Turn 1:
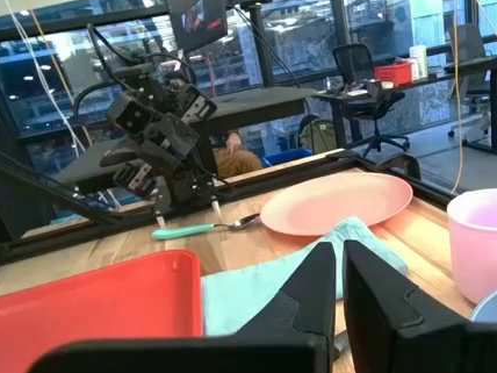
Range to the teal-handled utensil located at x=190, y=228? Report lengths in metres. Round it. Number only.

0.7

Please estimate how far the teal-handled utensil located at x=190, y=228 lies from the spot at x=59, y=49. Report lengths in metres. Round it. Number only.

3.6

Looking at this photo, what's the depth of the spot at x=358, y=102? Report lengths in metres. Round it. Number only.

2.8

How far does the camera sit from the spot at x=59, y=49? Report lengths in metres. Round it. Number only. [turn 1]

3.6

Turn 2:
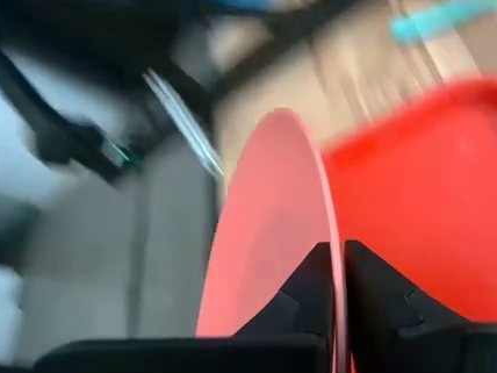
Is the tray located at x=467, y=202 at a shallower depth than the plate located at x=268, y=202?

no

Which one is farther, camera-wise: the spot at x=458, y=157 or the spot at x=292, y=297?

spot at x=458, y=157

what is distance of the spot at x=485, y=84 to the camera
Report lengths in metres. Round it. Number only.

0.3

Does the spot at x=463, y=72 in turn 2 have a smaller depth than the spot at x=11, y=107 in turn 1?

yes

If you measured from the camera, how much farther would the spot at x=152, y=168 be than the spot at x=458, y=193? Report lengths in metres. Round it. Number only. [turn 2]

0.4

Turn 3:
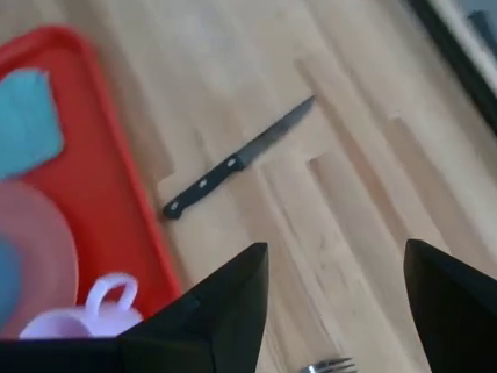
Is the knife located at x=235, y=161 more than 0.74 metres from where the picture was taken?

no

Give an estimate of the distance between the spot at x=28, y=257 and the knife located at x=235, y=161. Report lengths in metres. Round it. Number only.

0.3

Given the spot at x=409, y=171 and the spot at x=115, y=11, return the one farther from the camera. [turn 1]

spot at x=115, y=11

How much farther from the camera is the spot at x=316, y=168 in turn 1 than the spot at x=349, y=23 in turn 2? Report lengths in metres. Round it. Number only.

0.4

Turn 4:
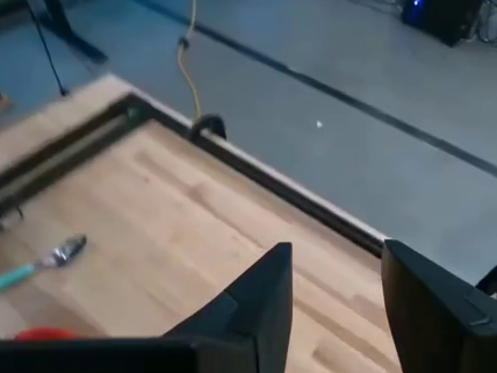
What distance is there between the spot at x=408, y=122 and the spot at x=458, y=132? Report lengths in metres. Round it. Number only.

0.3

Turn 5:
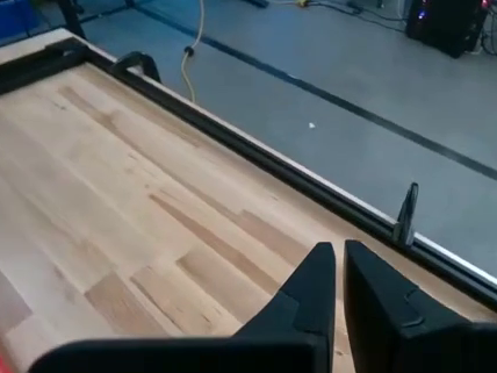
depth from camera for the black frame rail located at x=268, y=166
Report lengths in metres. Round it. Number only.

0.5

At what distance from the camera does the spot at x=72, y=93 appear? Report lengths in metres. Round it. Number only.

0.7

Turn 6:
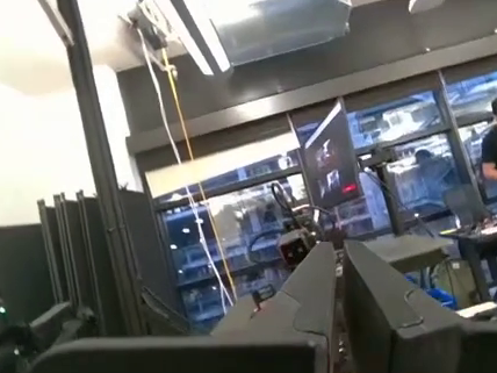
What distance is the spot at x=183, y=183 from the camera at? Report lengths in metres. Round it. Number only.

3.8

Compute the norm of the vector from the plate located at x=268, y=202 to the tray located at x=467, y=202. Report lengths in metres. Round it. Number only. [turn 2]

0.2

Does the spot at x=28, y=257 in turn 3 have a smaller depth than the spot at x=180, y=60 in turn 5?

yes

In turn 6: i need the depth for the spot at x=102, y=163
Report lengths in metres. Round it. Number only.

0.9

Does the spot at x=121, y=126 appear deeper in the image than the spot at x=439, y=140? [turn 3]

yes

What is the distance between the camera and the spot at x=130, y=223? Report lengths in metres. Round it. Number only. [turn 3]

0.4

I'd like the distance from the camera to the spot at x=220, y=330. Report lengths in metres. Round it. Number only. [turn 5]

0.4

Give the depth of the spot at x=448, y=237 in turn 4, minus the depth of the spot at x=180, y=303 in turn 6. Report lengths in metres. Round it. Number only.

-2.2

